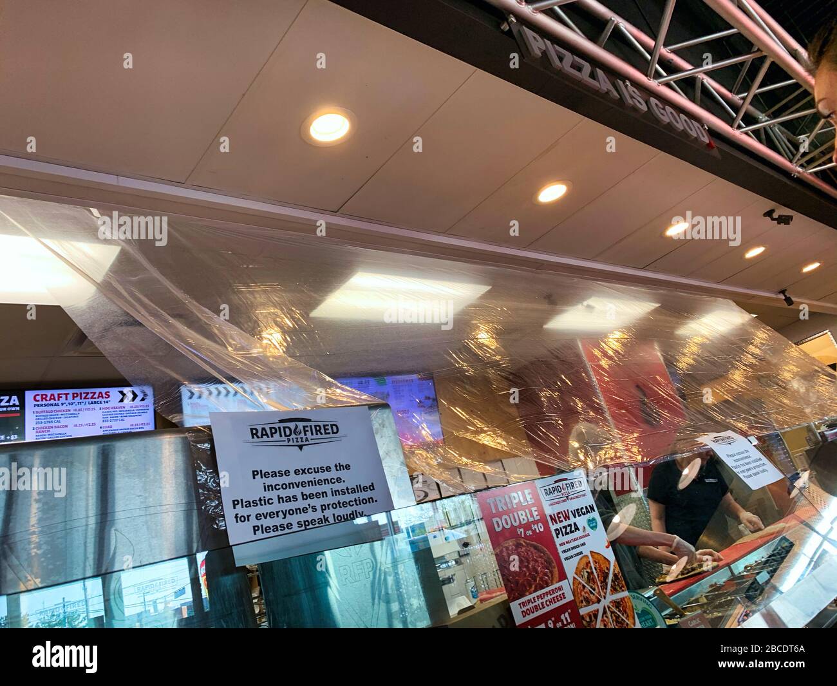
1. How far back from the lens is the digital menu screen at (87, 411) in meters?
4.65 metres from the camera.
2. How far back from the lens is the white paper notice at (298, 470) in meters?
1.37 metres from the camera.
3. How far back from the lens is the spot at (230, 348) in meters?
1.50 metres from the camera.
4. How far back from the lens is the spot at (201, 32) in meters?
2.13 metres from the camera.
